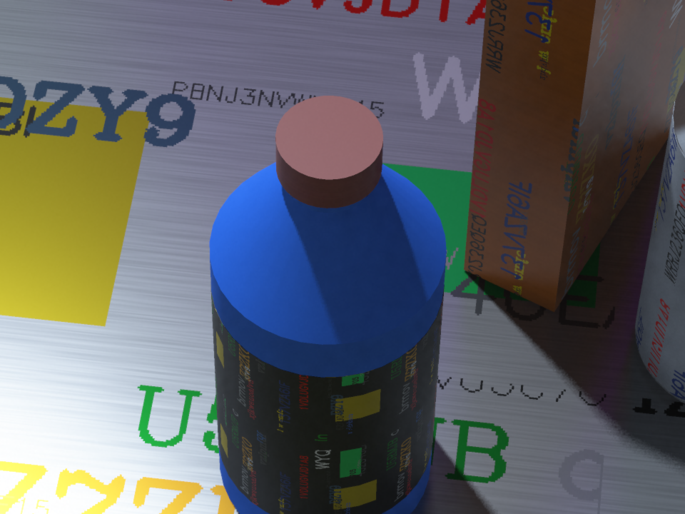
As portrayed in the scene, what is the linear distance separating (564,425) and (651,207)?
9.8cm

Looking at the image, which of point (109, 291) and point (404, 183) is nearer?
point (404, 183)

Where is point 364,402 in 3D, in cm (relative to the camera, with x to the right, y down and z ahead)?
(0.7, 4.3, 77.8)

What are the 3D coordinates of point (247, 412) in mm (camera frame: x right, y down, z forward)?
(-29, 47, 796)

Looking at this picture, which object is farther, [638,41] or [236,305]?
[638,41]

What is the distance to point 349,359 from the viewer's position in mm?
758

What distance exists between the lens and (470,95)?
0.959 metres

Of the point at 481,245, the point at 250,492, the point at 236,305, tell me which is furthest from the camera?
the point at 481,245

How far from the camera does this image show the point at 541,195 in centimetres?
85.6

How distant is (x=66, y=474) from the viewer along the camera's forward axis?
0.861 metres

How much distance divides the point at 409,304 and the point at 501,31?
4.00 inches

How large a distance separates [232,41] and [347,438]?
22.9 centimetres

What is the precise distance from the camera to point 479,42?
0.974 meters

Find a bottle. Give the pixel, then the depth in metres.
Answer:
[327, 323], 0.748 metres

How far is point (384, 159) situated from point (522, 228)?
0.083 meters

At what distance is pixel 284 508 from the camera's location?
2.718ft

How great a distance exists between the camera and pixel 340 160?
2.379ft

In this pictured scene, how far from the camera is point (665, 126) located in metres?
0.934
